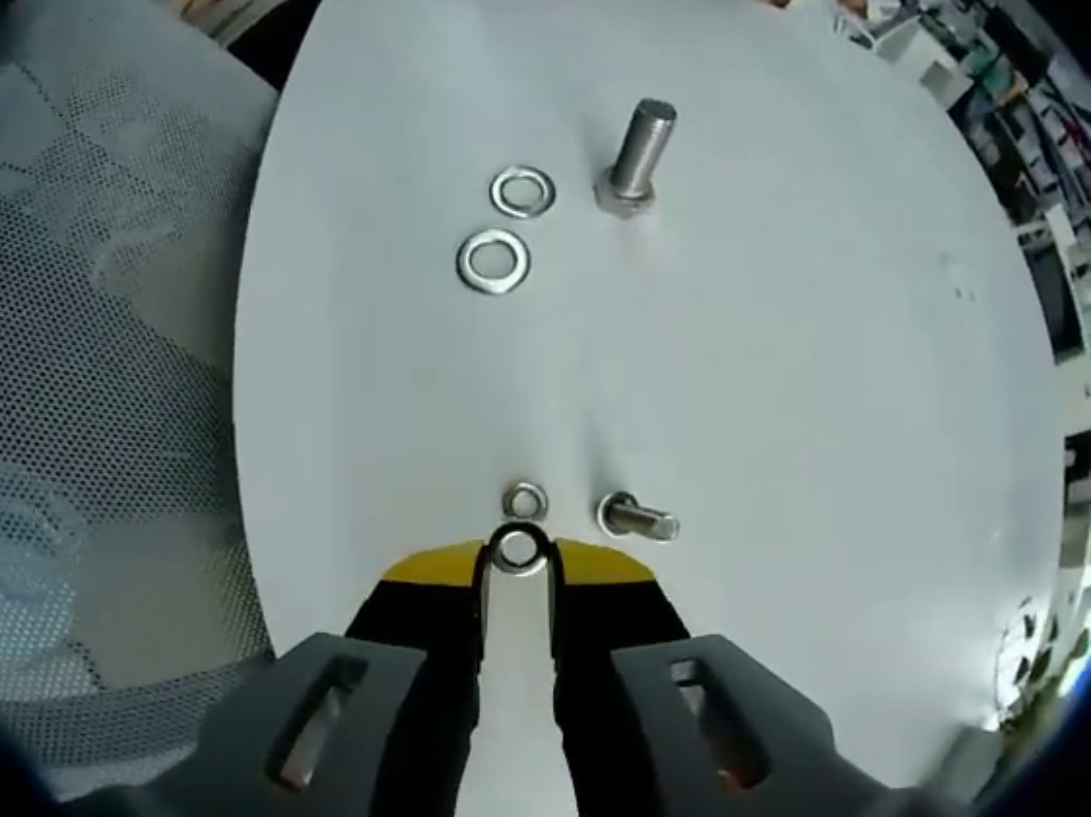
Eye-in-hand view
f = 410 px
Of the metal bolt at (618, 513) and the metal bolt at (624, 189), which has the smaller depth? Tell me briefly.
The metal bolt at (618, 513) is nearer.
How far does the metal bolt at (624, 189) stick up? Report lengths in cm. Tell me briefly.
It's 6.8 cm tall.
